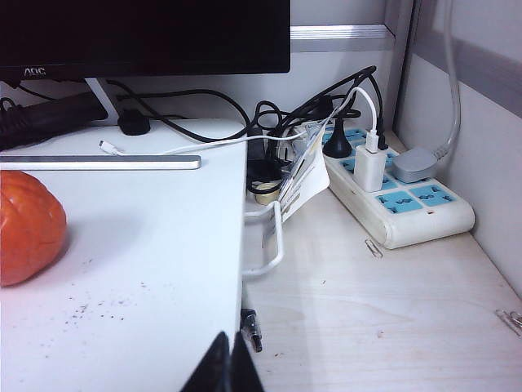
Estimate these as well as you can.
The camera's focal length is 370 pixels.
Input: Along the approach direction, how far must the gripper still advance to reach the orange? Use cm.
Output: Approx. 12 centimeters.
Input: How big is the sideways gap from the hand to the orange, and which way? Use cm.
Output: Estimate: 14 centimeters left.
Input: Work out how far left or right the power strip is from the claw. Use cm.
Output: Looks like 14 centimeters right.
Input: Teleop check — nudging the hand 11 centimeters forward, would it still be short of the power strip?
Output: yes
